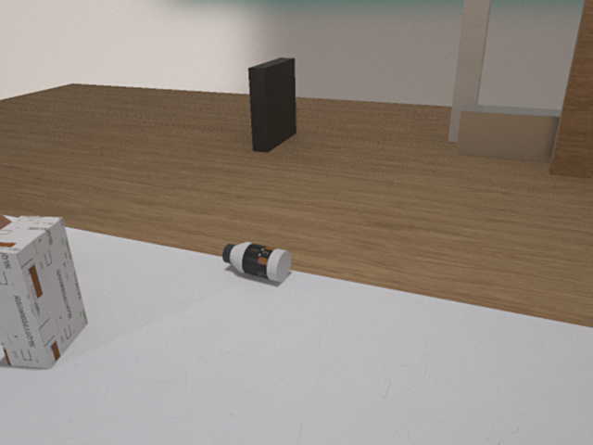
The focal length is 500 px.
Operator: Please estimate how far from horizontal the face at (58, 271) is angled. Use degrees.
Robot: 90 deg
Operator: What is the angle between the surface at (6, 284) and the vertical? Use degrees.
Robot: 0 deg
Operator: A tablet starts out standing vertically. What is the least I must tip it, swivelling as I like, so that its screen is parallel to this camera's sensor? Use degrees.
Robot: 25 deg
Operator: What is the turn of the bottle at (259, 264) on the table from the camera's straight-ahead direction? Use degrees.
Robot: 63 deg
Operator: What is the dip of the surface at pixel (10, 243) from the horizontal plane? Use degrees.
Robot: 0 deg
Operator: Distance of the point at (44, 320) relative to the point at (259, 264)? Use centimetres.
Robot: 27.7 centimetres
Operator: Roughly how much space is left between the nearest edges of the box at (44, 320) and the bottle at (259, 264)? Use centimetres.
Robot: 20.0 centimetres
